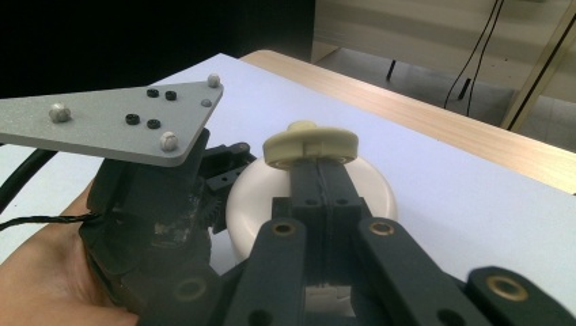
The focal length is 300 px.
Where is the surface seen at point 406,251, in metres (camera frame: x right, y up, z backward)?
(0.025, -0.018, -0.061)

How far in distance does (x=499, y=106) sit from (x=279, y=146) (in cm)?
176.4

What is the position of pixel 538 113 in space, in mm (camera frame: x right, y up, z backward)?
(1260, 248, -1470)

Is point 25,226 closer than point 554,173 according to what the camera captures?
Yes

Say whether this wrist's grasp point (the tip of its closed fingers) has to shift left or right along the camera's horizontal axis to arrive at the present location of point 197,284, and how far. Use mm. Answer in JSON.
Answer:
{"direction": "left", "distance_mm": 26}

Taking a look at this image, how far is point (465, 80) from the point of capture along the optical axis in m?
1.63

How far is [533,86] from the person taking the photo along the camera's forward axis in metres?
1.14

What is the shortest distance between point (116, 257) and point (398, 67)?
195.0cm

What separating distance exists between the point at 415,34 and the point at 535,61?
1.482 feet

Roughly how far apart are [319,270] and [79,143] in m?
0.08

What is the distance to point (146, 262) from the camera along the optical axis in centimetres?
12.0

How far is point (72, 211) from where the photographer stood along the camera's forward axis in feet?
0.47

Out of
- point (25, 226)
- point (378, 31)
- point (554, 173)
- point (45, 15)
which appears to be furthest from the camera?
point (378, 31)

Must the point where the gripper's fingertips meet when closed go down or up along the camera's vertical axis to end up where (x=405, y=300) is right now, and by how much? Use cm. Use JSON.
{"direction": "down", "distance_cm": 1.6}

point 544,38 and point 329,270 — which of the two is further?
point 544,38

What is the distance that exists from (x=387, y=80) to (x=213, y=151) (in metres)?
1.71

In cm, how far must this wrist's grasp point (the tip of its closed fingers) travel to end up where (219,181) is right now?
7.5

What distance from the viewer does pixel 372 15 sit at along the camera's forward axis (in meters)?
1.34

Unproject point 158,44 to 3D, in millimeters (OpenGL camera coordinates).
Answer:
(-352, 323, -800)

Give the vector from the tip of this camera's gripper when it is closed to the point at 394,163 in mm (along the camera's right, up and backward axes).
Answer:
(102, 6, -194)

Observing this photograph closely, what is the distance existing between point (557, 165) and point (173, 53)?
87.1 centimetres

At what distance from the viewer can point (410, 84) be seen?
165.4cm

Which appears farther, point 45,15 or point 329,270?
point 45,15

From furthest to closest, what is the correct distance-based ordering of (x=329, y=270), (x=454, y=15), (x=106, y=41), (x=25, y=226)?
(x=454, y=15)
(x=106, y=41)
(x=25, y=226)
(x=329, y=270)

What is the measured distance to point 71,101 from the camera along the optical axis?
10.0 centimetres

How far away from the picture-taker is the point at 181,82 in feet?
1.51

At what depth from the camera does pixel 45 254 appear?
0.13m
